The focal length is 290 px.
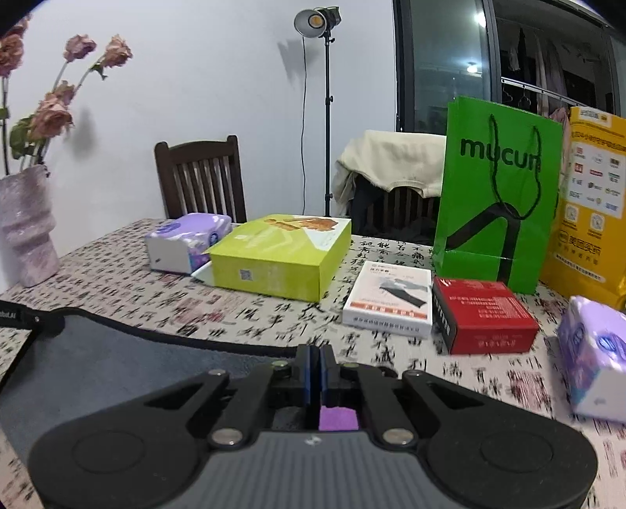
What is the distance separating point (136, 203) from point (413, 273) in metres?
0.772

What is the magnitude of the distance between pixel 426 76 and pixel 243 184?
4.296 ft

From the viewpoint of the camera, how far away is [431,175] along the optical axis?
3.403 feet

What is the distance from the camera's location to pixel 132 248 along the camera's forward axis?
51.7 cm

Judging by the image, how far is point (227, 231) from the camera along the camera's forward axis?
18.84 inches

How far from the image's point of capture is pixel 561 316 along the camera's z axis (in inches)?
11.34

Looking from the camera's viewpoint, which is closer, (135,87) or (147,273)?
(147,273)

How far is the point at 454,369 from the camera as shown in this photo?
0.232m

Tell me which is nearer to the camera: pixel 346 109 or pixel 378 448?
pixel 378 448

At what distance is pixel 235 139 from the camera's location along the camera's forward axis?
40.36 inches

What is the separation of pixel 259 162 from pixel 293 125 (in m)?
0.421

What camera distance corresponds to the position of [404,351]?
0.260 m

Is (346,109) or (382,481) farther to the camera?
(346,109)

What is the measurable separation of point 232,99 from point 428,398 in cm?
125.6

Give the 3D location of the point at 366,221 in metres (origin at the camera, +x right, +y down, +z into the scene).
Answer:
(0.213, -0.253, 1.197)

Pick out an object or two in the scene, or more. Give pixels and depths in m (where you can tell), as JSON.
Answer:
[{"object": "vase", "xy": [27, 227]}, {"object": "table", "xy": [274, 309], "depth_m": 0.326}]

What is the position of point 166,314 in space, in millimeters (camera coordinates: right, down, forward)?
(-177, 40, 313)

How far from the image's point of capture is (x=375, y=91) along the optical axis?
1397mm
